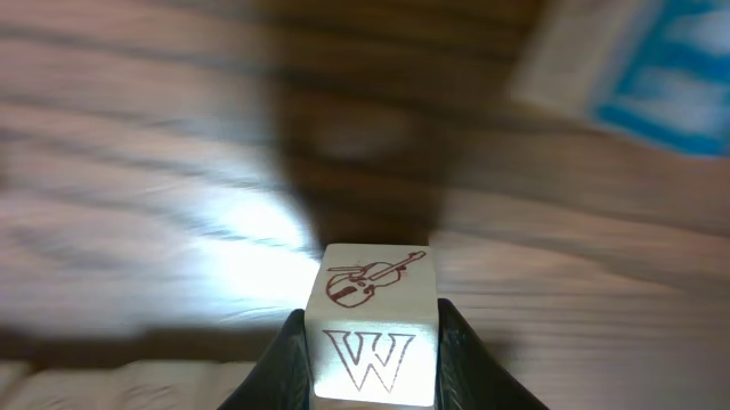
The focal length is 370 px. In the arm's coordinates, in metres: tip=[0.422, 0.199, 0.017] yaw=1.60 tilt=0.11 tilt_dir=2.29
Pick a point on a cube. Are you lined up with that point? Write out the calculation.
Cube: at (371, 314)
Going straight down, the gripper lands at: (360, 339)
Error right in the picture ~ 0.001 m
Error up in the picture ~ 0.011 m
Picture right, in the arm's axes = (cos(yaw), sin(yaw)) = (cos(1.60), sin(1.60)) = (-0.029, 1.000)
Picture up, in the arm's axes = (-sin(yaw), cos(yaw)) = (-1.000, -0.029)
Move = error right * picture right + error up * picture up = 0.001 * (-0.029, 1.000) + 0.011 * (-1.000, -0.029) = (-0.011, 0.001) m
New position = tip + move = (0.422, 0.199) + (-0.011, 0.001) = (0.411, 0.200) m
Length of the move = sqrt((-0.011)**2 + 0.001**2) = 0.011 m
Lined up (within 0.02 m)? 0.011 < 0.02, so yes
